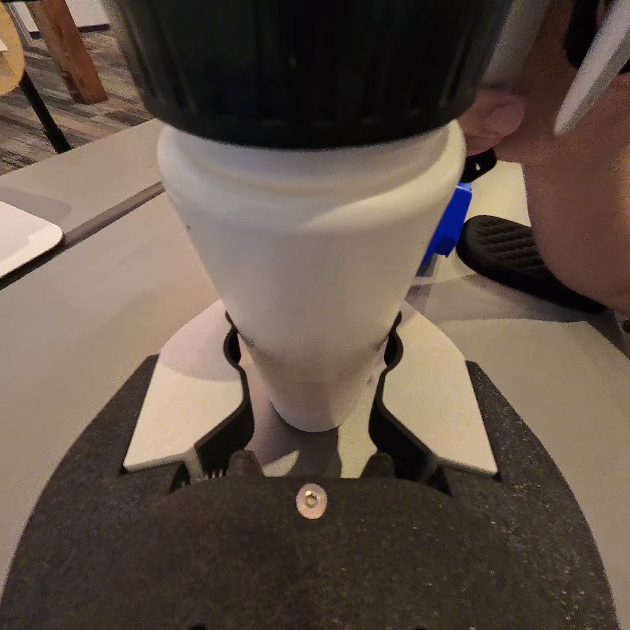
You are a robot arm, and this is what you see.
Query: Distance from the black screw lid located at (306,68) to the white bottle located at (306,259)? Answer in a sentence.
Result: The distance is about 2.8 cm.
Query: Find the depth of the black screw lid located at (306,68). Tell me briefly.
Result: Looks like 3.3 cm.
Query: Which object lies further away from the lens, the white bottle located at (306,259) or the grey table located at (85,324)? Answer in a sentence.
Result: The grey table is the more distant one.
